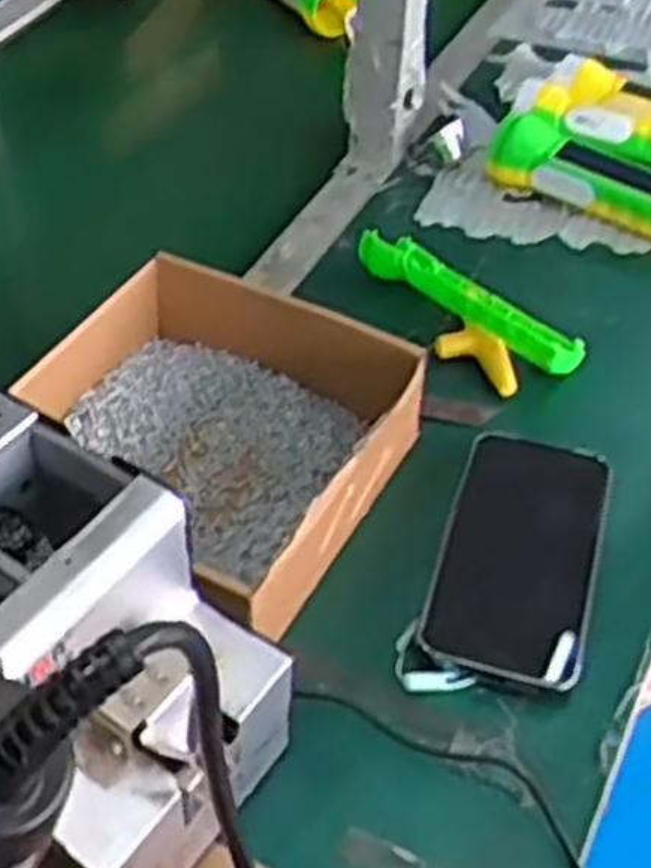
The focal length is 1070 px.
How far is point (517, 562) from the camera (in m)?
0.568
